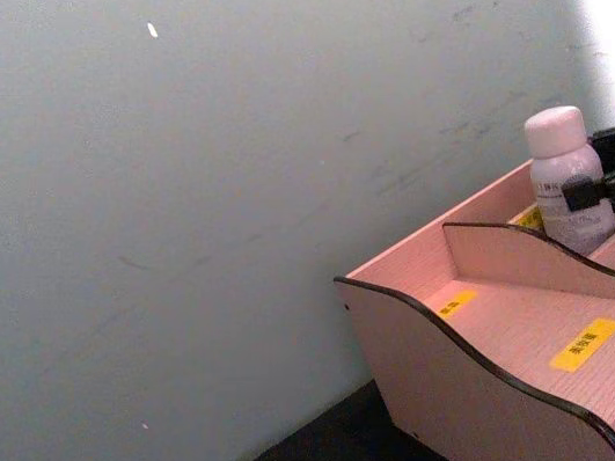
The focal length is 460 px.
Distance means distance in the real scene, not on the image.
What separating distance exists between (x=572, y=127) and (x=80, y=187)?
0.434 m

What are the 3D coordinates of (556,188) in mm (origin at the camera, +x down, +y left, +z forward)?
(-37, -219, 404)

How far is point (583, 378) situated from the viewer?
320 millimetres

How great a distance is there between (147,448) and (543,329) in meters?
0.389

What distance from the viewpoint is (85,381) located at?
1.393 feet

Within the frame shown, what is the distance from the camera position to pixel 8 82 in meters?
0.369

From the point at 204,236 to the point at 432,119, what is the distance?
11.47 inches

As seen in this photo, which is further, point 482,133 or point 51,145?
point 482,133

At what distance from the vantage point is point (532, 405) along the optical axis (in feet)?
0.913

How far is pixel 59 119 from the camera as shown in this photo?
1.269 feet

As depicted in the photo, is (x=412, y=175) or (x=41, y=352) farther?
(x=412, y=175)

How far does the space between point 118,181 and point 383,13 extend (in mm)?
325

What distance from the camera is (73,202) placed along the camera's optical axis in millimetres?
400

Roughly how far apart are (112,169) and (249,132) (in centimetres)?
13.3

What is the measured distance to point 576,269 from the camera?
0.369 meters

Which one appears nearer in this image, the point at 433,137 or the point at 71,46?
the point at 71,46

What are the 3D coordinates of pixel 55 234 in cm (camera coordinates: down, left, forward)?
(0.4, 22.4, 39.8)

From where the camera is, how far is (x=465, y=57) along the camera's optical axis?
1.751 ft

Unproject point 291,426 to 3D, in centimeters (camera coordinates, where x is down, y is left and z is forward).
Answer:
(22.1, 1.8, 51.3)

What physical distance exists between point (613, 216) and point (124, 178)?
438mm

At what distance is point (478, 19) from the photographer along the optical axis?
534 mm
